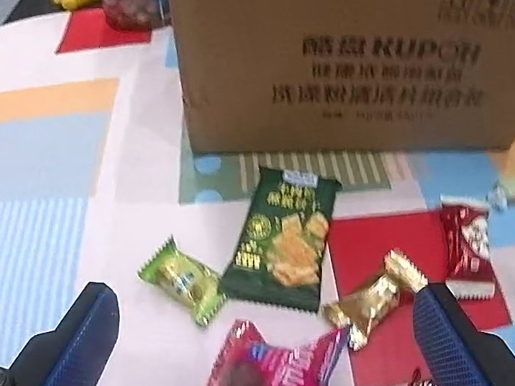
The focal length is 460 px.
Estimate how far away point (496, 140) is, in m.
0.293
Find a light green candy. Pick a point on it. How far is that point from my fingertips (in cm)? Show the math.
Where the fingertips would meet: pixel (265, 286), depth ≈ 13.1 cm
Light green candy: pixel (183, 279), depth ≈ 22.3 cm
Ahead = object depth - fingertip depth = 22.3 - 13.1 = 9.2 cm
Right of the fingertips ≈ -4.2 cm
Down from the fingertips ≈ 2.2 cm
Total distance = √(ahead² + right² + down²) = √(9.2² + (-4.2)² + 2.2²) = 10.3 cm
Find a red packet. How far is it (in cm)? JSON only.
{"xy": [468, 254], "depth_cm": 22.6}
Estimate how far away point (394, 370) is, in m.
0.204
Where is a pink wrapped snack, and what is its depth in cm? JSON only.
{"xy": [271, 379], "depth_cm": 16.5}
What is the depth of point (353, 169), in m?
0.292
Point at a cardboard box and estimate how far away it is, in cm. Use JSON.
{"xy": [368, 35], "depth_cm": 22.6}
